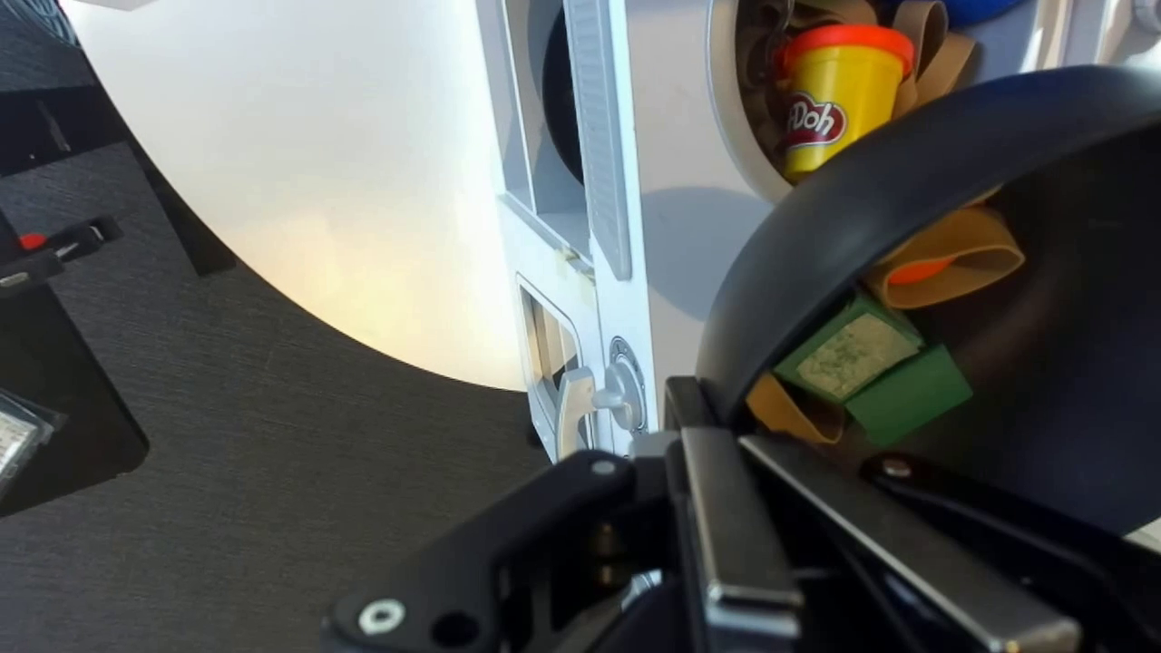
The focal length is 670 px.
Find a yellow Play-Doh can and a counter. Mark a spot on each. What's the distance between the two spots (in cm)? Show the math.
Yellow Play-Doh can: at (844, 99), depth ≈ 26.2 cm
Counter: at (686, 137), depth ≈ 25.1 cm
Gap in the image plane ≈ 6.7 cm
Depth gap = 26.2 − 25.1 = 1.1 cm
Straight-line distance = √(gap in the image plane² + depth gap²) = √(6.7² + 1.1²) = 6.8 cm
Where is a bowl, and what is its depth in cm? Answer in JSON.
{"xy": [838, 212], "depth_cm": 12.7}
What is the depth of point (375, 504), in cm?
162.5
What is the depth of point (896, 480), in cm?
11.9
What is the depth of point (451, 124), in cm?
64.8
